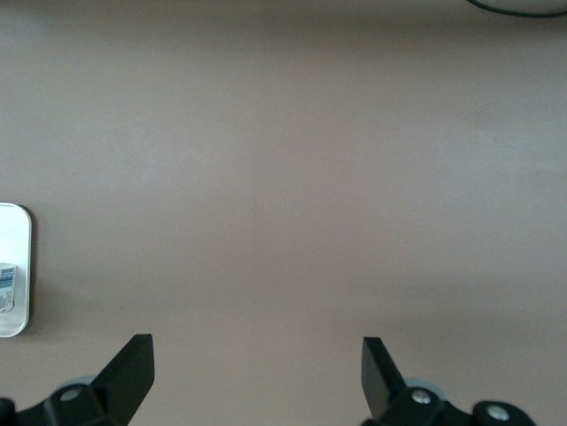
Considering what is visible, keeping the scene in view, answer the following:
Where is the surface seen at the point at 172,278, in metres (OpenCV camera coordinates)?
(-0.180, 0.107, 0.579)

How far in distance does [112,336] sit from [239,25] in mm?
545

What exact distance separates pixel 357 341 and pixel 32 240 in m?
0.558

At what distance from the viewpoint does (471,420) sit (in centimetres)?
9.8

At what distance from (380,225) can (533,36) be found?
379mm

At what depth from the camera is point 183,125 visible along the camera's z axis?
1.860 ft

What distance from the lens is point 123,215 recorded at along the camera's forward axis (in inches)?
22.66

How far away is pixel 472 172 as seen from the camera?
0.562m

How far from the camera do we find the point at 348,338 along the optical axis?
0.577m

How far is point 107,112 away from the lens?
0.568 m

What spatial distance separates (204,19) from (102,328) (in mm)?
527

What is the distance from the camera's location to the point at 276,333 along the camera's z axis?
57.9 cm

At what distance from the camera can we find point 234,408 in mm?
586

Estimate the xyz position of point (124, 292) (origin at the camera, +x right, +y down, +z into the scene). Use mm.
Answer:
(-262, 131, 581)

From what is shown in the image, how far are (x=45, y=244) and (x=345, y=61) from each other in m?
0.570

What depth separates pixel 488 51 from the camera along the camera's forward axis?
0.553m

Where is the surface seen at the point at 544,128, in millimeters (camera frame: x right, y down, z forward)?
(414, -134, 557)

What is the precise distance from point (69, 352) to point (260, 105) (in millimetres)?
516
